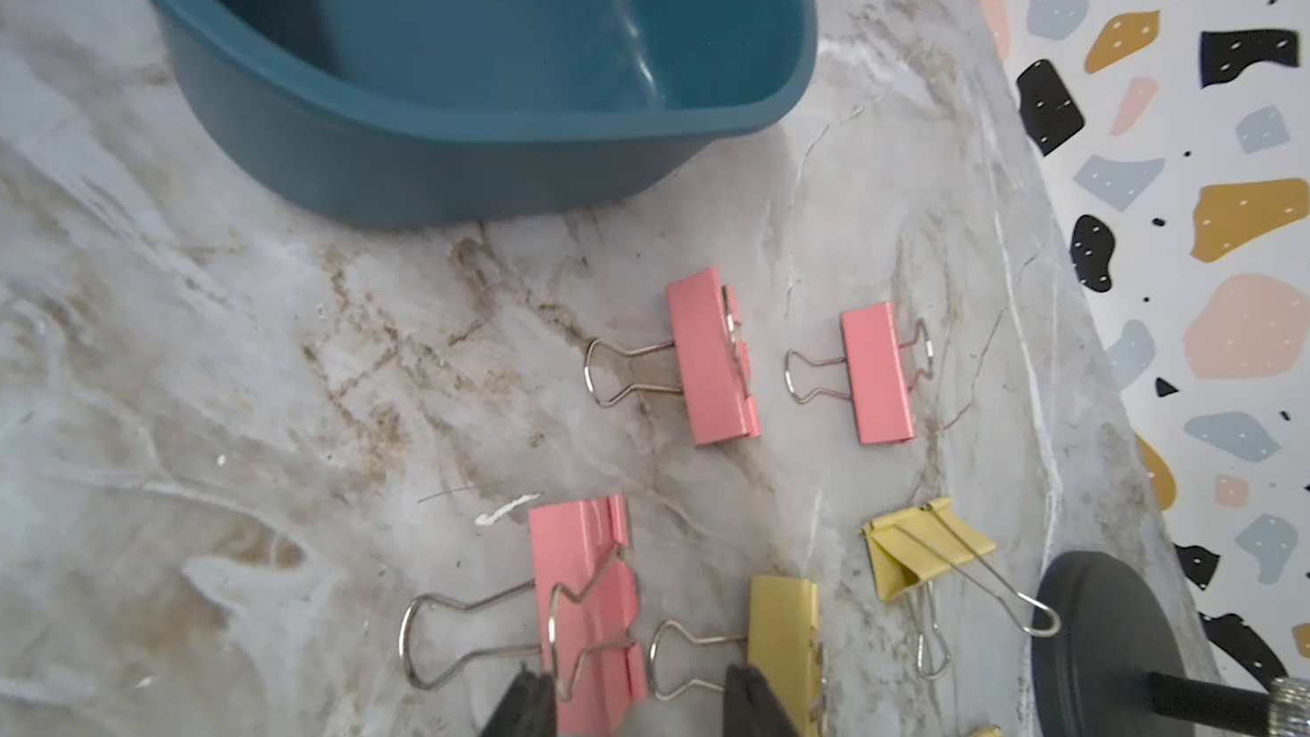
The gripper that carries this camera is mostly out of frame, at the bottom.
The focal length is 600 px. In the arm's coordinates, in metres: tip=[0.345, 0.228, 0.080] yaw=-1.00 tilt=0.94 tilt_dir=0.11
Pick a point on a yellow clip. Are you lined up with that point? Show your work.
Yellow clip: at (784, 633)
Spot straight below the gripper: (506, 656)
Offset right in the picture ≈ 0.081 m
Offset up in the picture ≈ 0.004 m
Picture right, in the arm's axes = (cos(yaw), sin(yaw)) = (cos(-1.00), sin(-1.00)) = (0.540, -0.841)
Picture up, in the arm's axes = (-sin(yaw), cos(yaw)) = (0.841, 0.540)
Move = offset right × picture right + offset up × picture up = 0.081 × (0.540, -0.841) + 0.004 × (0.841, 0.540) = (0.047, -0.066) m
Target = tip + move = (0.345, 0.228) + (0.047, -0.066) = (0.392, 0.162) m
Length of the move = √(0.047² + (-0.066)²) = 0.081 m
Lined up (within 0.02 m)? 0.081 ≥ 0.02, so no
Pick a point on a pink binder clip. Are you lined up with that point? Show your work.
Pink binder clip: at (586, 614)
Spot straight below the gripper: (506, 656)
Offset right in the picture ≈ 0.015 m
Offset up in the picture ≈ 0.010 m
Picture right, in the arm's axes = (cos(yaw), sin(yaw)) = (cos(-1.00), sin(-1.00)) = (0.540, -0.841)
Picture up, in the arm's axes = (-sin(yaw), cos(yaw)) = (0.841, 0.540)
Move = offset right × picture right + offset up × picture up = 0.015 × (0.540, -0.841) + 0.010 × (0.841, 0.540) = (0.017, -0.007) m
Target = tip + move = (0.345, 0.228) + (0.017, -0.007) = (0.362, 0.221) m
Length of the move = √(0.017² + (-0.007)²) = 0.018 m
Lined up (within 0.02 m)? 0.018 < 0.02, so yes
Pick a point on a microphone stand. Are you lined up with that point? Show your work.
Microphone stand: at (1108, 705)
Spot straight below the gripper: (506, 656)
Offset right in the picture ≈ 0.259 m
Offset up in the picture ≈ -0.026 m
Picture right, in the arm's axes = (cos(yaw), sin(yaw)) = (cos(-1.00), sin(-1.00)) = (0.540, -0.841)
Picture up, in the arm's axes = (-sin(yaw), cos(yaw)) = (0.841, 0.540)
Move = offset right × picture right + offset up × picture up = 0.259 × (0.540, -0.841) + (-0.026) × (0.841, 0.540) = (0.118, -0.232) m
Target = tip + move = (0.345, 0.228) + (0.118, -0.232) = (0.463, -0.004) m
Length of the move = √(0.118² + (-0.232)²) = 0.260 m
Lined up (within 0.02 m)? 0.260 ≥ 0.02, so no
